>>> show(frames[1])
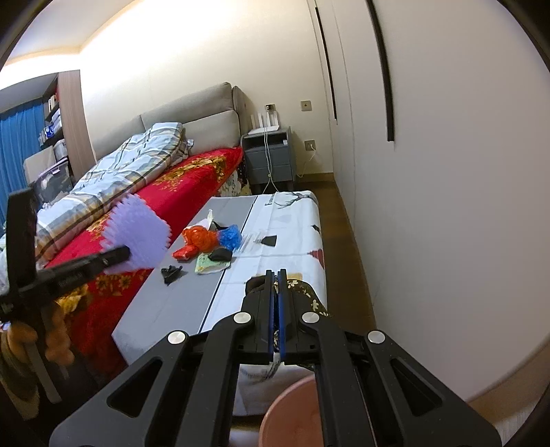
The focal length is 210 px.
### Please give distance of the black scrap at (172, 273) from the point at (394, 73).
roughly 0.699m

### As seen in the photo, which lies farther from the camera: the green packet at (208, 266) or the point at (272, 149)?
The farther one is the point at (272, 149).

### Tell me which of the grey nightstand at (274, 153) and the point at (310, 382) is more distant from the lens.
The grey nightstand at (274, 153) lies farther out.

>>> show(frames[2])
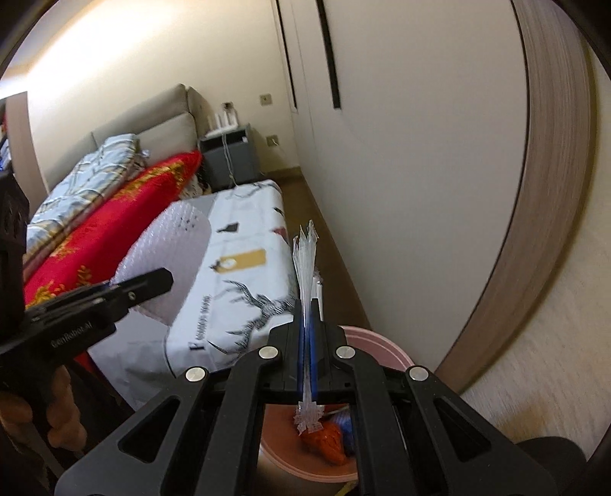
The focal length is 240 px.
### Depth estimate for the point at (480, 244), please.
Looks like 0.168m.

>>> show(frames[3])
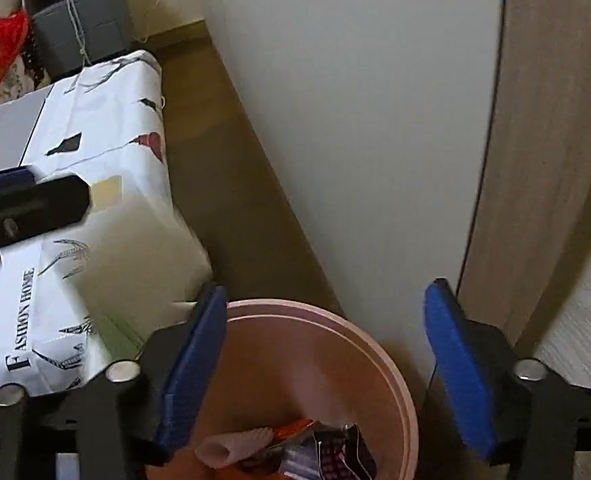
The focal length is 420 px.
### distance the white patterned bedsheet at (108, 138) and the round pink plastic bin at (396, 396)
About 0.507m.

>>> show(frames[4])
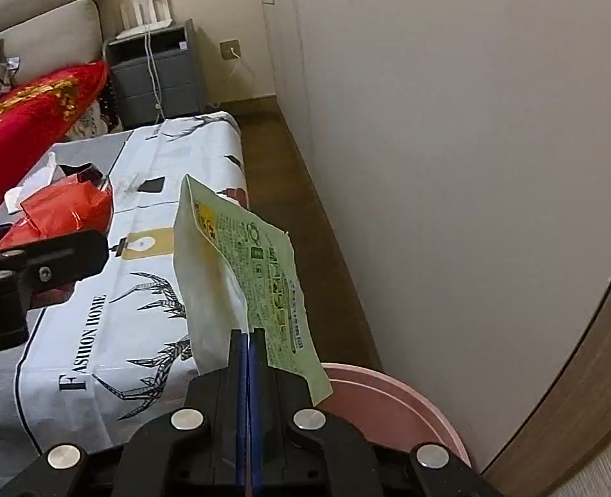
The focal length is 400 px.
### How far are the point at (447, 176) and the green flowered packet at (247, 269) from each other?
0.239m or so.

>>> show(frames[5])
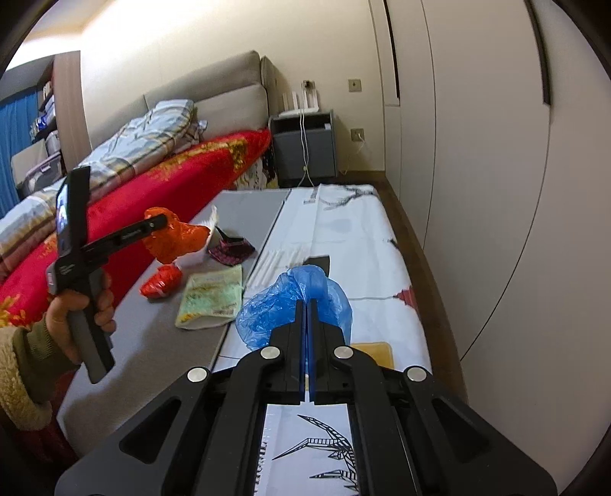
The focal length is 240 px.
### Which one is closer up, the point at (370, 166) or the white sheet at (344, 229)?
Looks like the white sheet at (344, 229).

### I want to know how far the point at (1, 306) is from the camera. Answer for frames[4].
About 0.076m.

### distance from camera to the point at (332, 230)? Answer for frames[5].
Roughly 0.434m from the viewpoint.

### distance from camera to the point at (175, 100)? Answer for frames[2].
1.170m, roughly.

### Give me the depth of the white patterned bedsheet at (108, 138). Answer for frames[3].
Maybe 0.554m.

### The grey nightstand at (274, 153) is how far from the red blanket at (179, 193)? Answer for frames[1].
roughly 0.810m

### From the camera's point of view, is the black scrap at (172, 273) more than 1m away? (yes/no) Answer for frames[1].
no

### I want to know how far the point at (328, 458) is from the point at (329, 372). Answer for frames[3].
Looks like 0.119m.

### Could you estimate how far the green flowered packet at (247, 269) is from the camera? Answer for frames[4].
About 0.141m from the camera.

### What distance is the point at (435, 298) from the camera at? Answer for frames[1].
I'd say 0.248m.

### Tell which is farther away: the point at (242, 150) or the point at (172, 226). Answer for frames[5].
I'd go with the point at (242, 150).

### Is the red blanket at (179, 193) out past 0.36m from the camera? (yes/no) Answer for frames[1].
yes

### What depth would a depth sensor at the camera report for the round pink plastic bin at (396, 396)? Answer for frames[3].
Depth: 0.307m.

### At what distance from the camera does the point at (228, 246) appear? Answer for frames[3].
It's roughly 0.827m from the lens.

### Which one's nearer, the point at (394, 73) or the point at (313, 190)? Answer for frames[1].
The point at (394, 73) is nearer the lens.

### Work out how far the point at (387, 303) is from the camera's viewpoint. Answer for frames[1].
About 0.484m from the camera.

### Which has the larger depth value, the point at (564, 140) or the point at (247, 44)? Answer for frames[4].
The point at (247, 44) is further away.

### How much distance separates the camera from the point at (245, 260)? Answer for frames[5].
Somewhere near 0.390m.

